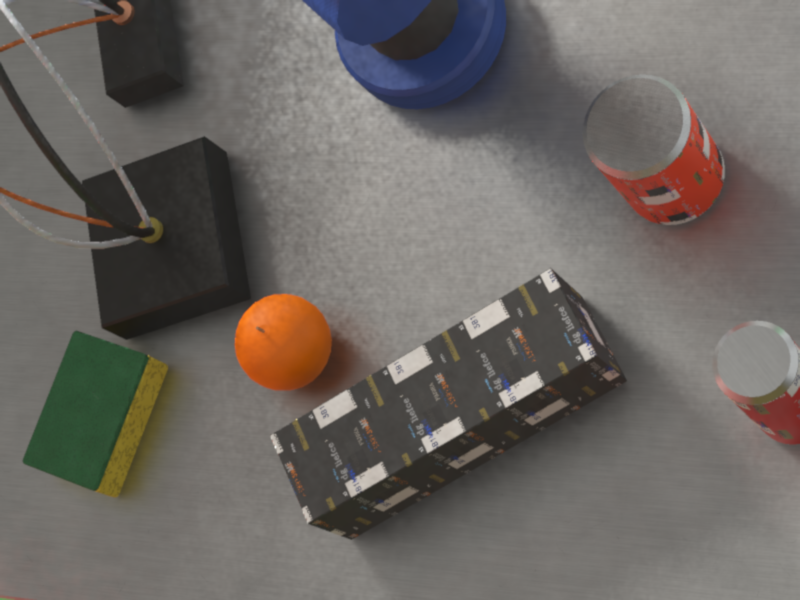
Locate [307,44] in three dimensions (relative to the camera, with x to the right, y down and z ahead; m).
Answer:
(-0.074, -0.204, 1.477)

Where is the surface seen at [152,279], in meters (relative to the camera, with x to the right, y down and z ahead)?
(-0.190, -0.016, 1.424)

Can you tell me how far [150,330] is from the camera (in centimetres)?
145.6

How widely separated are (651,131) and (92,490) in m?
0.506

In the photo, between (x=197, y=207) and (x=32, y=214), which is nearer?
(x=197, y=207)

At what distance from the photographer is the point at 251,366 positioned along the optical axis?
1354 mm

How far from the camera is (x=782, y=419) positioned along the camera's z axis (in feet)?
3.838

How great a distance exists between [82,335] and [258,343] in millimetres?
172

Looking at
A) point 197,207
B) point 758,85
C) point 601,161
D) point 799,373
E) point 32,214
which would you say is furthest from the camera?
point 32,214

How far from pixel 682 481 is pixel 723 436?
0.136 ft

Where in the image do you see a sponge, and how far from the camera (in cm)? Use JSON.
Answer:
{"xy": [95, 414], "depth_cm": 141.7}

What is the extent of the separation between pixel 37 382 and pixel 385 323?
303mm

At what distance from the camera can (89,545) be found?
56.36 inches

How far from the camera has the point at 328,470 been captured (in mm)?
1286

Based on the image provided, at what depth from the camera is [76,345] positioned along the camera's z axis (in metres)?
1.440

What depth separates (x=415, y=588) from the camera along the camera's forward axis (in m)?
1.320

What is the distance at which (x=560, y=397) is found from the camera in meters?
1.273

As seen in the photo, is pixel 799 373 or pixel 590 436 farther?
pixel 590 436
